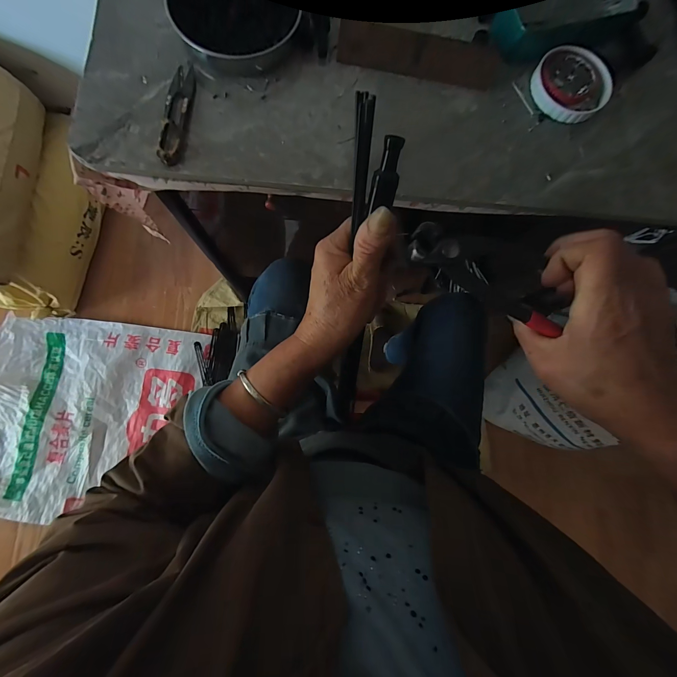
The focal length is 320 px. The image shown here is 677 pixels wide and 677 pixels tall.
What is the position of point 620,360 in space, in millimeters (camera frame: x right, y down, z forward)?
(169, 13, 191)

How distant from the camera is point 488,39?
39.2 centimetres

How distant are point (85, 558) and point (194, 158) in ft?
1.160

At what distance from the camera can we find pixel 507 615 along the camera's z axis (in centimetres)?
15.4

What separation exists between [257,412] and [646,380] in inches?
10.33

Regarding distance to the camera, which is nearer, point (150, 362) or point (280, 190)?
point (280, 190)

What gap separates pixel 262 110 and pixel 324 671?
0.464 metres

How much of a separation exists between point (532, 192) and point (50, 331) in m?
1.359

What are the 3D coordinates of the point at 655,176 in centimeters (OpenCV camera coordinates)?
(37.9, -19.3, 38.0)

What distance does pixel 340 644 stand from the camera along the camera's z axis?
15.7 cm

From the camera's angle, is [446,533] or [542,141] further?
[542,141]

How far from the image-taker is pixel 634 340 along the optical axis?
0.189m

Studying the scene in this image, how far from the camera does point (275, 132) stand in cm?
35.1

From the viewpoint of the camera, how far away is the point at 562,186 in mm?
369

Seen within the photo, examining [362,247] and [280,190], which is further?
[280,190]

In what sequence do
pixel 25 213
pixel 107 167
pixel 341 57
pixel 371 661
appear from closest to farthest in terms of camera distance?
pixel 371 661, pixel 107 167, pixel 341 57, pixel 25 213

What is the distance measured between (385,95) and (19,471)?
55.13 inches

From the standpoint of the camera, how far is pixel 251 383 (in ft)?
0.842

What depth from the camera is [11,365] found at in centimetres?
102.0

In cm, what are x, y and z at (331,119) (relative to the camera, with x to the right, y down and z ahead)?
(-0.8, -24.8, 36.1)

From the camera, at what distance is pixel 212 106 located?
0.352m

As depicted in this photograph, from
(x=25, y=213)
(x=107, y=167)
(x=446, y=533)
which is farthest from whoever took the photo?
(x=25, y=213)

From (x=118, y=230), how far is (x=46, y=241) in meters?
0.208
